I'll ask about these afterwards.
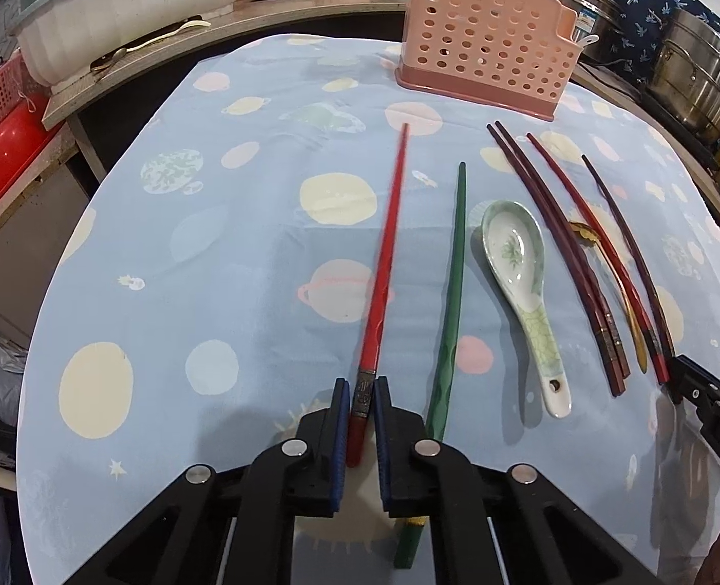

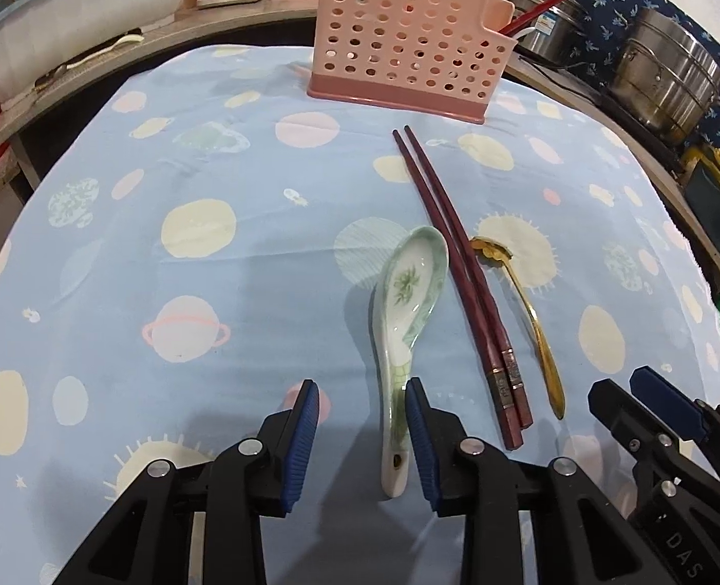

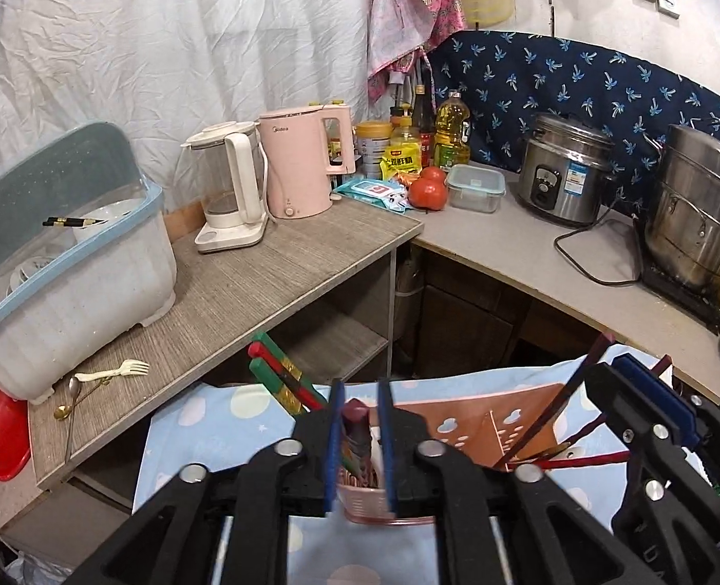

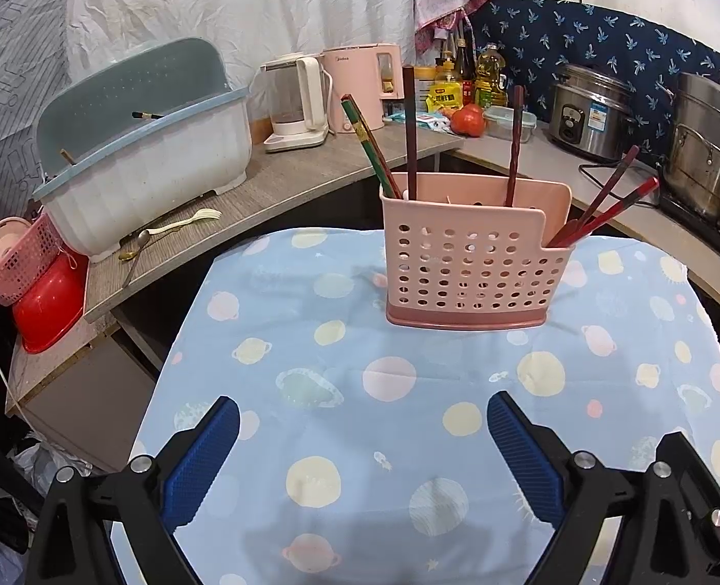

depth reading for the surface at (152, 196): 41.3 cm
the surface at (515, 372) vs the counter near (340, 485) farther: The surface at (515, 372)
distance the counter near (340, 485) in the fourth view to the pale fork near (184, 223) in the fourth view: 43.8 cm
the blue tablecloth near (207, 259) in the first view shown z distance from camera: 15.6 cm
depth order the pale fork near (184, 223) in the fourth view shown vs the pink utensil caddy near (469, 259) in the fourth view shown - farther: The pale fork
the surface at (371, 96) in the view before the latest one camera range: 89.1 cm
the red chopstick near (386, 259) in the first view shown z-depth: 16.2 cm
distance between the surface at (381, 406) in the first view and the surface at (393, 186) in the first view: 13.9 cm
